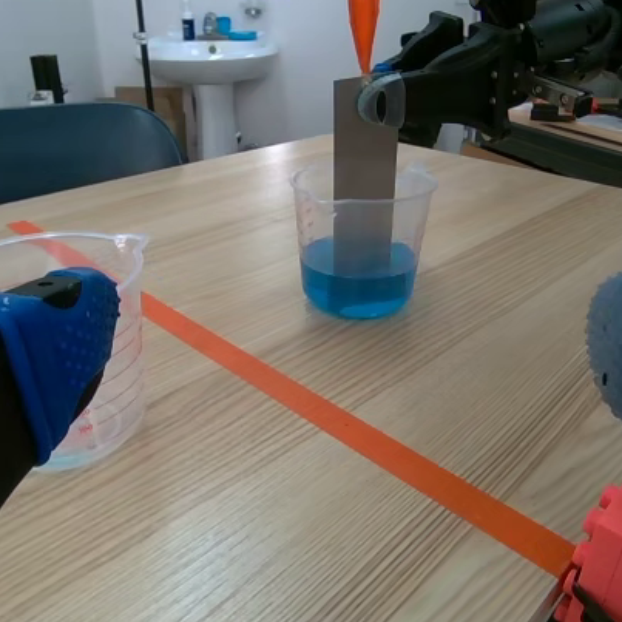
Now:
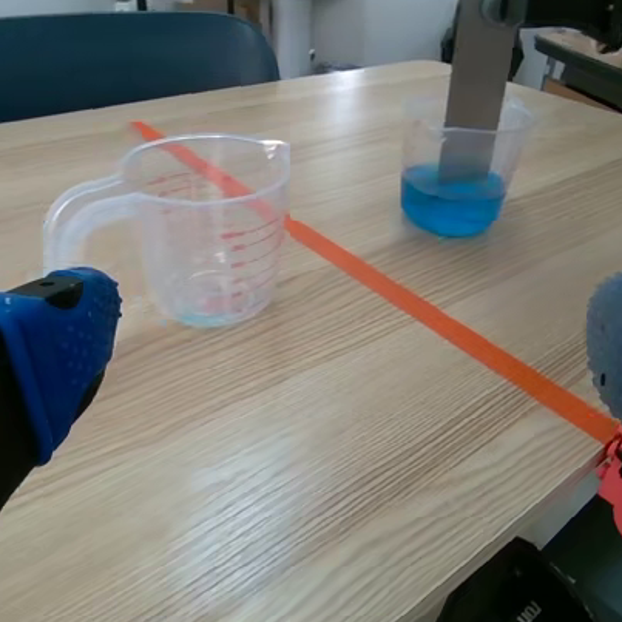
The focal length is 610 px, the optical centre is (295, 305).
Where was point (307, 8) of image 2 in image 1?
[230, 94]
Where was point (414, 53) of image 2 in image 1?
hidden
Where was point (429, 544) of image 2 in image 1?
out of view
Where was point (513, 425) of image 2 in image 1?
[442, 563]
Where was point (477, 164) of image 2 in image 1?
[378, 236]
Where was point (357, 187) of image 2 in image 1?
[258, 272]
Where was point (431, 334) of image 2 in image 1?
[339, 446]
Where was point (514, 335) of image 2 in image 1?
[438, 436]
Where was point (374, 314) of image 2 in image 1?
[270, 427]
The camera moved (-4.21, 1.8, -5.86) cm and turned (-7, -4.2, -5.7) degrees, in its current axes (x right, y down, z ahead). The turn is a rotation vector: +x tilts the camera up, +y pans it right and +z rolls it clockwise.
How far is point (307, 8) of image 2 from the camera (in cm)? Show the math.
Same point in image 1: (230, 94)
Lens distortion: small
Without the rotation = (230, 94) rotated by (7, 4.2, 5.7) degrees = (299, 4)
Shift in x = 299 - 307 = -8 px, too small to triangulate
Depth by eye: about 252.8 cm
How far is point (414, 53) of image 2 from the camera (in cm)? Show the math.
Same point in image 1: hidden, so can't triangulate
Depth by eye: about 276.5 cm
